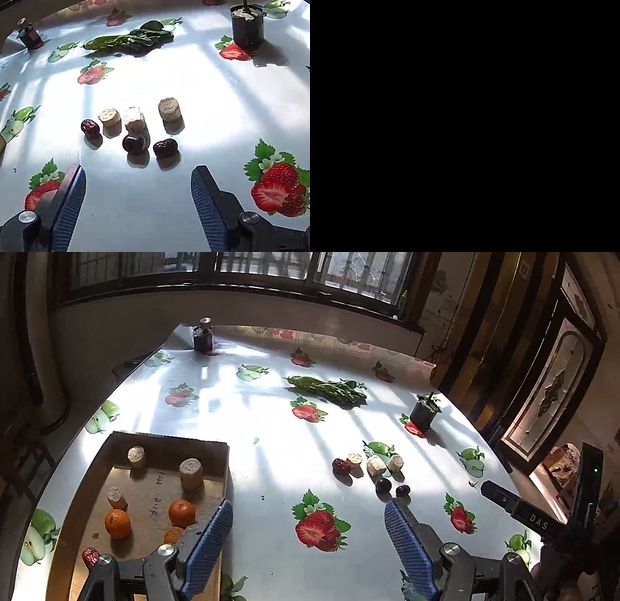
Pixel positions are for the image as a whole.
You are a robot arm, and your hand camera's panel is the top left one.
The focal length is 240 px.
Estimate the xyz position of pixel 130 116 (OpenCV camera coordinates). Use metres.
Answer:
(-0.030, -0.012, 0.296)

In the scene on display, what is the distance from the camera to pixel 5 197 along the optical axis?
276mm

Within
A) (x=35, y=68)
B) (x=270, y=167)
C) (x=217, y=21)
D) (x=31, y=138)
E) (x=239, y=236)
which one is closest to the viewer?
(x=239, y=236)

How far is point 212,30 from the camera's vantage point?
448mm

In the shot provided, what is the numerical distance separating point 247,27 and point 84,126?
297 mm

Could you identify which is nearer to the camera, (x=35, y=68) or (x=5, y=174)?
(x=5, y=174)

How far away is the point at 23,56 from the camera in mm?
628

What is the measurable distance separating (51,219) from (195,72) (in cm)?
32.8

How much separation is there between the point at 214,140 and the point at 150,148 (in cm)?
7.6

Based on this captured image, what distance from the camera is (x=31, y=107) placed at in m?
0.41

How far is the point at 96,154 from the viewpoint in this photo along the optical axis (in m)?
0.30

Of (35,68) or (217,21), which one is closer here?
(217,21)

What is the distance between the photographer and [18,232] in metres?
0.07

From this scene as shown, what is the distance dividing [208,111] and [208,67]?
9.7 centimetres

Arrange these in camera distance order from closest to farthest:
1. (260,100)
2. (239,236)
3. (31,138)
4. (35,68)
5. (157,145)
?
(239,236)
(157,145)
(260,100)
(31,138)
(35,68)

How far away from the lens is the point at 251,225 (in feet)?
0.24

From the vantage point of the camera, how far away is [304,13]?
0.38 meters

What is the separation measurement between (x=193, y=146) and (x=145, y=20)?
1.344ft

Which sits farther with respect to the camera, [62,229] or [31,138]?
[31,138]

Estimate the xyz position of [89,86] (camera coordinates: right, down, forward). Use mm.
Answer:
(-115, -70, 410)

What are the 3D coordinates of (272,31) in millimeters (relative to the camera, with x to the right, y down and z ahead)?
(229, -174, 397)

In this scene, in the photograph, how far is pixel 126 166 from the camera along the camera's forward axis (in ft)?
0.90

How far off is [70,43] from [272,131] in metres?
0.54
